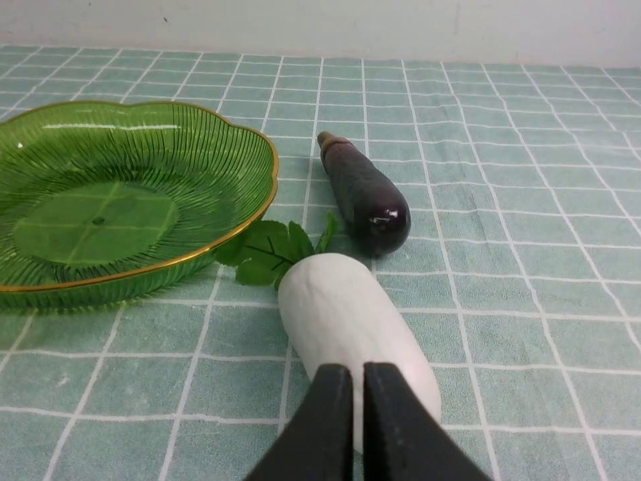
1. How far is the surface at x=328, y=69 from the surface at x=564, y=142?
29.9 centimetres.
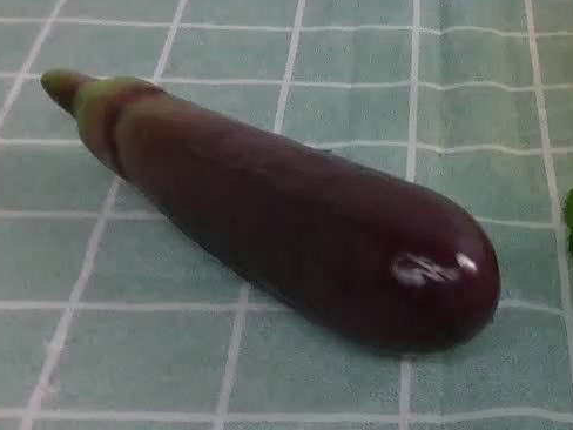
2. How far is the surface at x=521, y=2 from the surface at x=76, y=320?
22.7 centimetres.
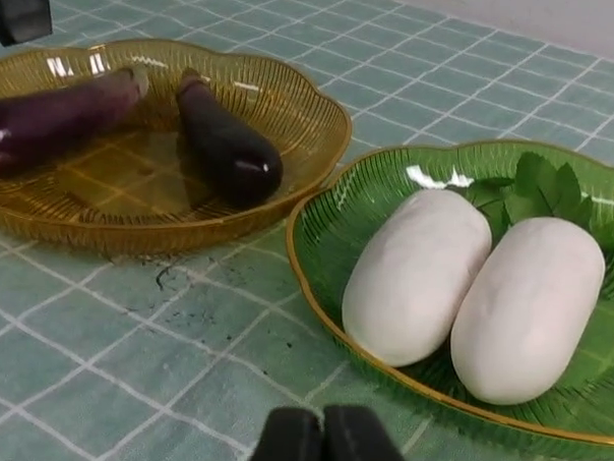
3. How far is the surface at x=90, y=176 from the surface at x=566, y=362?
32.6 centimetres.
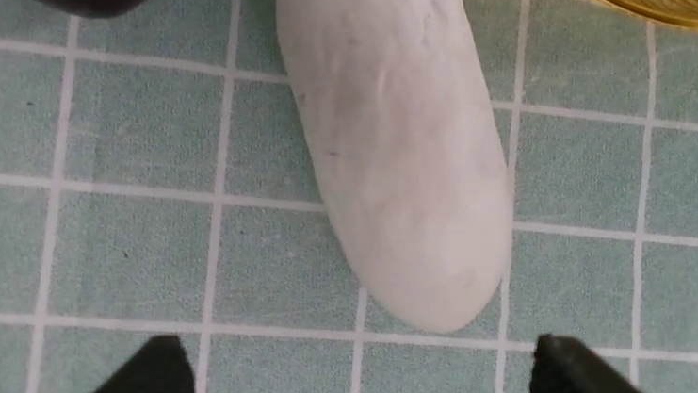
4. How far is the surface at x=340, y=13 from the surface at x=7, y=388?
13.8 centimetres.
